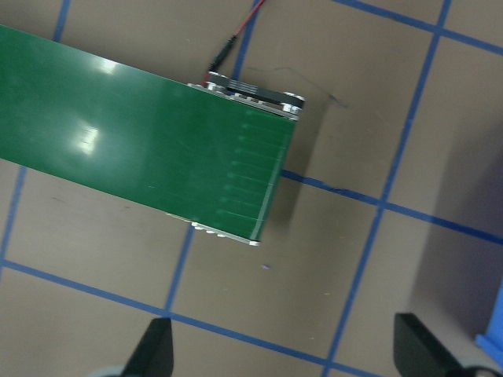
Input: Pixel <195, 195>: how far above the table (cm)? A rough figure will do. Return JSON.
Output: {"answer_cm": 7}
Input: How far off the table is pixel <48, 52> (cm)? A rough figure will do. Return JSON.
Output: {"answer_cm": 7}
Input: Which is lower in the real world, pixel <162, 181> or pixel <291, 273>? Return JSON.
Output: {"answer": "pixel <291, 273>"}
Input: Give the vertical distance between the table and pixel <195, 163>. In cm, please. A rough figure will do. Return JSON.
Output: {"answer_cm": 7}
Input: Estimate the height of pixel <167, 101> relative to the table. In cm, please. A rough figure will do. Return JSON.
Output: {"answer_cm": 7}
